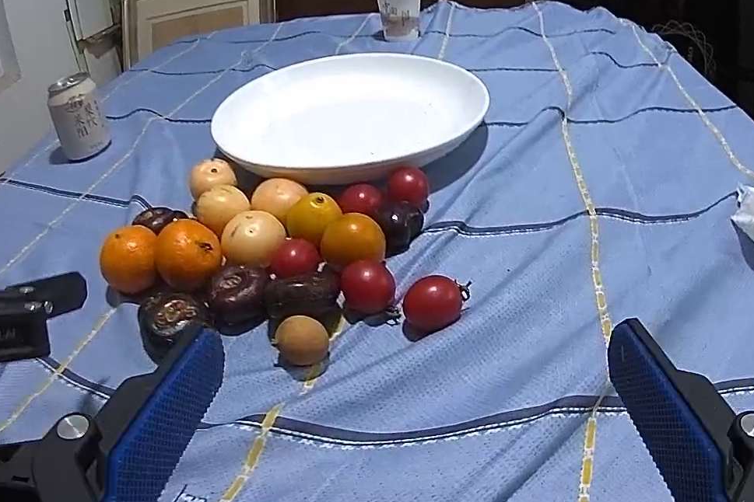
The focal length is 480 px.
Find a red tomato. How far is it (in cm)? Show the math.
Location: (369, 287)
Edge pixels: (368, 260), (368, 315)
Apparent span = 315 − 260 = 55 px
Actual span ≈ 3.0 cm
Distance = focal length × actual span ÷ apparent span = 480 × 3.0 ÷ 55 = 26.2 cm
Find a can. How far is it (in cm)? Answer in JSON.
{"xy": [75, 112], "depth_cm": 42.3}
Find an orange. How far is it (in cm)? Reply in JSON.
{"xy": [128, 252], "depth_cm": 26.3}
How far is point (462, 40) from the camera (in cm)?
70.1
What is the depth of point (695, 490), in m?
0.061
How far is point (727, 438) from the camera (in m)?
0.062
